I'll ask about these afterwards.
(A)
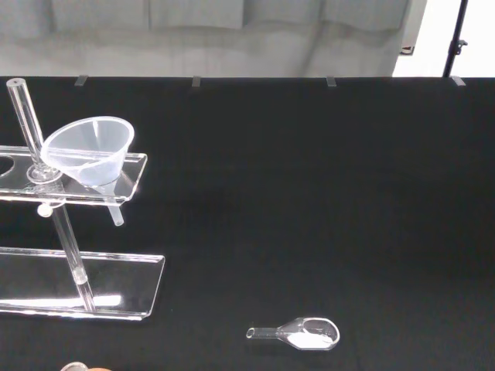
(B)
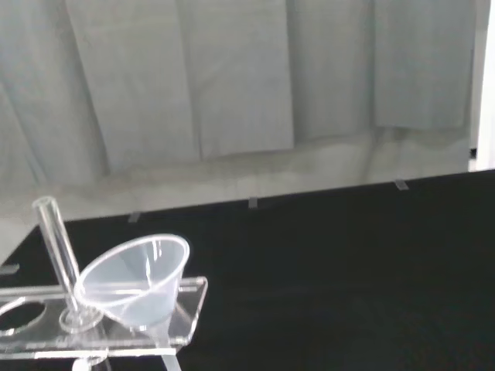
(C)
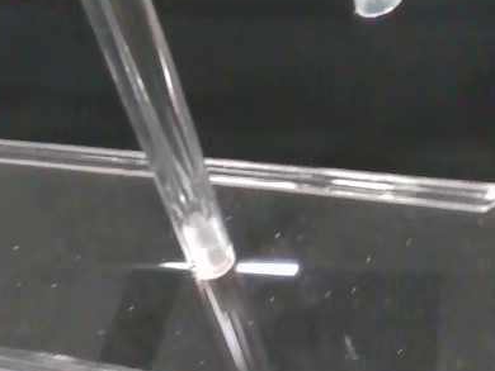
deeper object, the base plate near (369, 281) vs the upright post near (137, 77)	The base plate.
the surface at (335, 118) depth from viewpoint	31.5 cm.
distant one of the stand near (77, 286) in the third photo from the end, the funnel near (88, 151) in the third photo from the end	The stand.
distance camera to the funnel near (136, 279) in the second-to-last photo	39.1 cm.
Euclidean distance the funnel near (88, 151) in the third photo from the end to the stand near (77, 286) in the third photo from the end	20.8 cm.
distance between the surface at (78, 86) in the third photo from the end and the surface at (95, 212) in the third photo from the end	40.3 cm.
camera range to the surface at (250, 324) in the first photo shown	57.1 cm.
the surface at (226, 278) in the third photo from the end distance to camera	62.2 cm.
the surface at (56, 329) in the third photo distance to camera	26.8 cm.
